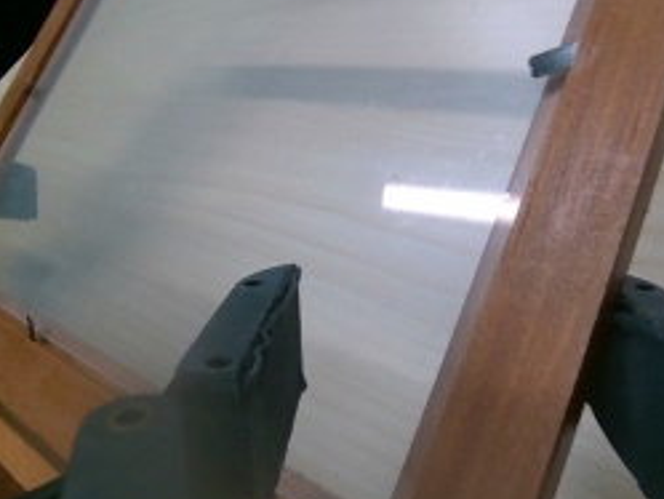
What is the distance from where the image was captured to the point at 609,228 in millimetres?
77

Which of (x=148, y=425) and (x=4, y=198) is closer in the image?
(x=148, y=425)

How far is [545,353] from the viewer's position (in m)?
0.076

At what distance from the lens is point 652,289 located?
0.270 ft

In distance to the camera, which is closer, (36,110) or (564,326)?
(564,326)

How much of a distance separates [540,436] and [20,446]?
0.382 ft

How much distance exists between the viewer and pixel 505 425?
0.076 m

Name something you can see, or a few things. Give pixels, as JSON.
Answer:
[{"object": "pane", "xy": [294, 158]}]

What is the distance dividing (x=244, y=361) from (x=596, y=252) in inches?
1.95

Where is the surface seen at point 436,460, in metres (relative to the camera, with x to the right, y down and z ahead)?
(0.015, 0.030, 0.079)

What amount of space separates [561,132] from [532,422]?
0.044 metres

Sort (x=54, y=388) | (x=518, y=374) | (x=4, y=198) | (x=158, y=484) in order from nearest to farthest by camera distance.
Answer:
(x=158, y=484) < (x=518, y=374) < (x=54, y=388) < (x=4, y=198)

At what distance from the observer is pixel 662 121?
79 mm

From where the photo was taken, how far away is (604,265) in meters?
0.076

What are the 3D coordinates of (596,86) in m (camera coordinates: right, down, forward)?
(0.041, -0.025, 0.086)

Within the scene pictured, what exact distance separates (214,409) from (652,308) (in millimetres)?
60

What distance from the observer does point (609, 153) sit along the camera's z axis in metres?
0.081

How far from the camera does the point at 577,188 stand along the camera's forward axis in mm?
82
